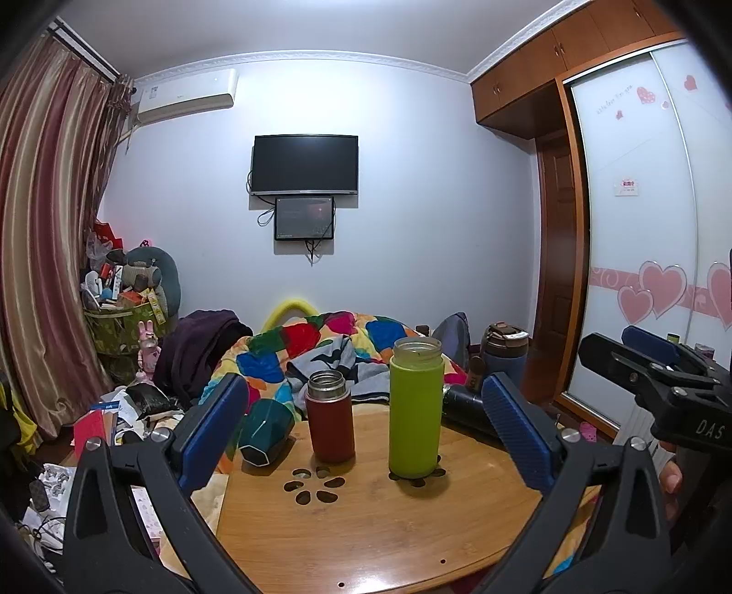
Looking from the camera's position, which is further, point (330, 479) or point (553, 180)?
point (553, 180)

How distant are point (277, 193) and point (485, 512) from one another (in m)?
1.931

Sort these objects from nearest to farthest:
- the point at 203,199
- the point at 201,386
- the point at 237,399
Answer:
the point at 237,399
the point at 201,386
the point at 203,199

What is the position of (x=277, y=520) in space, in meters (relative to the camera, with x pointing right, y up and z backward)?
(-0.099, -0.252, -0.229)

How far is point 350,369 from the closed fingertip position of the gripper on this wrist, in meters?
0.751

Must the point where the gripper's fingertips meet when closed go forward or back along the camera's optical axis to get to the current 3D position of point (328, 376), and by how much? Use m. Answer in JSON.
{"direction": "forward", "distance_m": 0.220}

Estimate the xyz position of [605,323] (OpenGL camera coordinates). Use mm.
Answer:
(1279, -146, -1098)

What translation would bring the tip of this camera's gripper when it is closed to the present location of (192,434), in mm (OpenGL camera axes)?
(-54, -9, 62)

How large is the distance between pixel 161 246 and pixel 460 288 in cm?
236.2

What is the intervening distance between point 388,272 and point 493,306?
1.041 meters

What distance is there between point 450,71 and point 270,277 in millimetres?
2367

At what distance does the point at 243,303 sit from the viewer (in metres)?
1.871

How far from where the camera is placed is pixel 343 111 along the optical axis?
1.782m

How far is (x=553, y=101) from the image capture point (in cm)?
130.6

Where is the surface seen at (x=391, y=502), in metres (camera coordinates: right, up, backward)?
(0.029, -0.243, -0.265)

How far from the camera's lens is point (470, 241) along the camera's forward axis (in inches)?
85.56

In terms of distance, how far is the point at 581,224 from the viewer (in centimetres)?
118.1

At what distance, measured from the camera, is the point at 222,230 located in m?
1.752

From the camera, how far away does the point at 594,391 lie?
1.133m

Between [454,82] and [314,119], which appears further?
[454,82]

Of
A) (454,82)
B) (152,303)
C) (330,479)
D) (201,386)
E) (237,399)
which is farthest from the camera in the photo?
(454,82)

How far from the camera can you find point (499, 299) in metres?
2.331

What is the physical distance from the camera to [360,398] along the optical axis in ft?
2.139

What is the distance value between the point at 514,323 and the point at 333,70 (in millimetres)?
2753

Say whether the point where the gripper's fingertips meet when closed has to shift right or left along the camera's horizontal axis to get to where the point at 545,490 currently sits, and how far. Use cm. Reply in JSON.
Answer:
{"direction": "right", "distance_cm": 5.3}

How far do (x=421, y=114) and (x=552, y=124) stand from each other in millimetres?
1166

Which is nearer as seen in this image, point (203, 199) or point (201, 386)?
point (201, 386)
